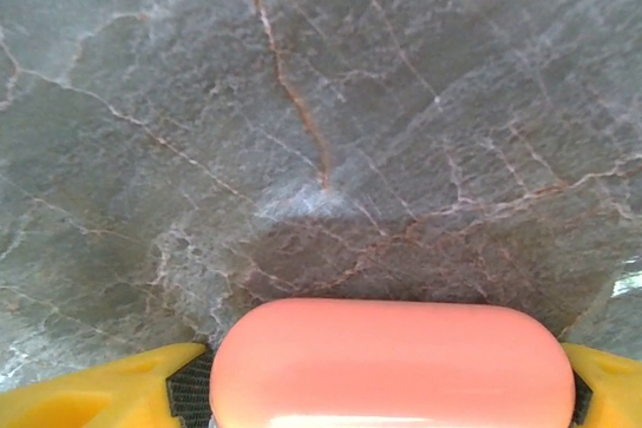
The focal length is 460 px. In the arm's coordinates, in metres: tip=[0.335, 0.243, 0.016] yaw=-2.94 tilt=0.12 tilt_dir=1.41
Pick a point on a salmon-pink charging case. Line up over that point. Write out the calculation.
Salmon-pink charging case: at (393, 383)
Going straight down, the gripper lands at: (375, 364)
Gap right in the image ≈ 0.003 m
Gap up in the image ≈ 0.019 m (as if seen from straight overhead; perspective puts the point's pixel below the landing spot)
Image right, in the arm's axes = (cos(yaw), sin(yaw)) = (cos(-2.94), sin(-2.94)) = (-0.980, -0.200)
Image up, in the arm's axes = (-sin(yaw), cos(yaw)) = (0.200, -0.980)
Move = gap right × image right + gap up × image up = 0.003 × (-0.980, -0.200) + 0.019 × (0.200, -0.980) = (0.001, -0.019) m
New position = tip + move = (0.335, 0.243) + (0.001, -0.019) = (0.336, 0.224) m
Distance to move = √(0.001² + (-0.019)²) = 0.019 m
Lined up before the move (within 0.02 m)? 0.019 < 0.02, so yes
